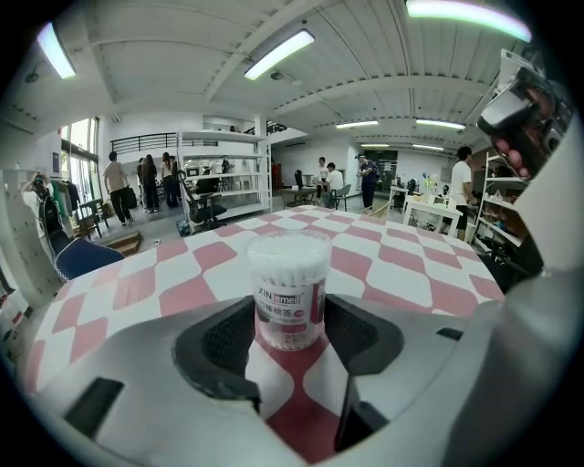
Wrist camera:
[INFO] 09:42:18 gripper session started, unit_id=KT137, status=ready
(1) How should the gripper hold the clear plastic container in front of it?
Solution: Grip it gently around its sides and keep it upright so the plastic isn't crushed.
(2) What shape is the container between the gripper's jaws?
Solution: It is roughly cylindrical, like a small round tub.
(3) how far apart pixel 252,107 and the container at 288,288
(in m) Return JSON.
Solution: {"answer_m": 4.42}
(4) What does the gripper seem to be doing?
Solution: It seems to be grasping, or about to grasp, a small plastic container on the table.
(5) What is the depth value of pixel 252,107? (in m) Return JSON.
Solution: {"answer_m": 2.82}
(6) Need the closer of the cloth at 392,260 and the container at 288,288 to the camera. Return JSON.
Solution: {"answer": "container"}
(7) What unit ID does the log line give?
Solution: The unit ID in the log line is KT137.
